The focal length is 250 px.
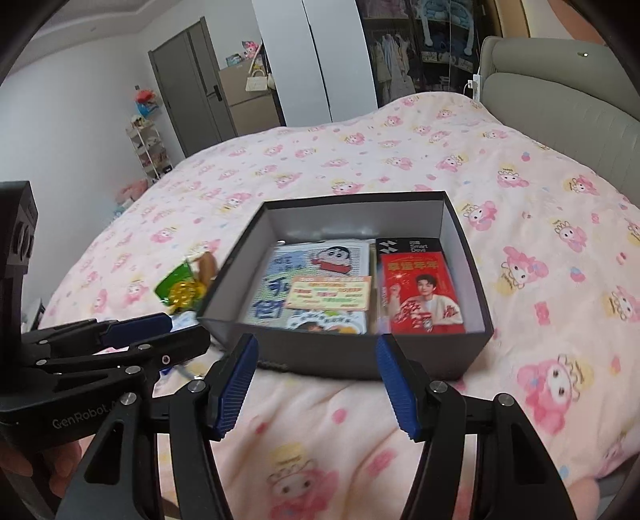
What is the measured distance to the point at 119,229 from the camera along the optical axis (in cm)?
78.0

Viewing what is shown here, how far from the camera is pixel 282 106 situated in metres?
1.701

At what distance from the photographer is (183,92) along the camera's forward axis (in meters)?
1.991

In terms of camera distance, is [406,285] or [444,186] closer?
[406,285]

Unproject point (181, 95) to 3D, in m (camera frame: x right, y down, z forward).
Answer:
(-1.601, -2.115, 2.014)

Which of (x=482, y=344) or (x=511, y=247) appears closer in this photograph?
(x=482, y=344)

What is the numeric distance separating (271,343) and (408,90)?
6.799 ft

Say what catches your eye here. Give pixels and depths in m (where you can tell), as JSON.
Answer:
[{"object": "small shelf", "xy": [149, 148], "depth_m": 1.965}, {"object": "grey padded headboard", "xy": [560, 104]}, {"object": "black box", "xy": [459, 247], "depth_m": 0.269}, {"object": "cartoon packet", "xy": [320, 264], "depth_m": 0.360}]

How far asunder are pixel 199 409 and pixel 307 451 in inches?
7.88

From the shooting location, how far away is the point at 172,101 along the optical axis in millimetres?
2063

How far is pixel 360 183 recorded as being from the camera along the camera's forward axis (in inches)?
22.69

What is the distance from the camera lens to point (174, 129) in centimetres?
232.8

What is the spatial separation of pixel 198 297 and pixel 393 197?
362mm

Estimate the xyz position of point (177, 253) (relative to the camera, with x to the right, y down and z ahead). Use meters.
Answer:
(-0.344, -0.051, 0.539)

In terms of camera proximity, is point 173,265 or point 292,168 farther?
point 292,168

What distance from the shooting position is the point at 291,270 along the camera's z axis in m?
0.367

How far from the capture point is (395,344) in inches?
4.16

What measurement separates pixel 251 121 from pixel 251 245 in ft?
6.827
